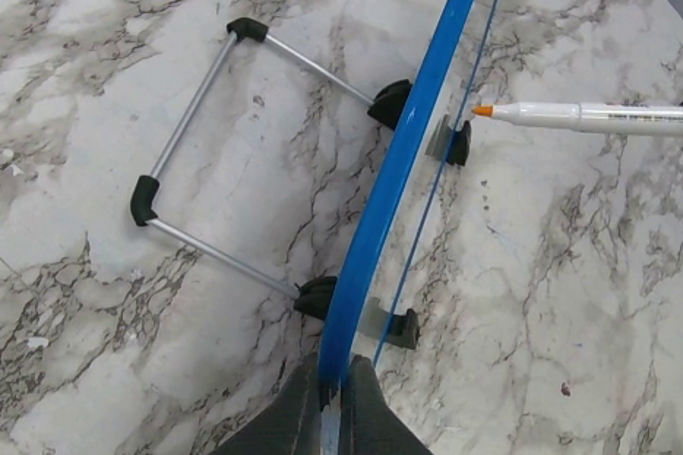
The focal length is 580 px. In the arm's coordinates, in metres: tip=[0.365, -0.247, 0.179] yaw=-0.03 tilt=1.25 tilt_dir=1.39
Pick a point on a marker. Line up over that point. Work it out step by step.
Marker: pixel (677, 122)
Where the gripper would land: (218, 434)
Gap right in the picture: about 0.109 m
Gap up in the picture: about 0.087 m
Picture right, in the arm's axes = (cos(yaw), sin(yaw)) = (cos(-0.03), sin(-0.03)) = (1.000, -0.030)
Picture up, in the arm's axes = (-sin(yaw), cos(yaw)) = (0.030, 1.000)
Move = gap right * picture right + gap up * picture up = 0.109 * (1.000, -0.030) + 0.087 * (0.030, 1.000) = (0.112, 0.084) m
Goal = tip + move = (0.365, -0.247) + (0.112, 0.084) = (0.477, -0.163) m
Length of the move = sqrt(0.112^2 + 0.084^2) = 0.140 m
Lined up before moving (within 0.02 m)? 0.140 >= 0.02, so no
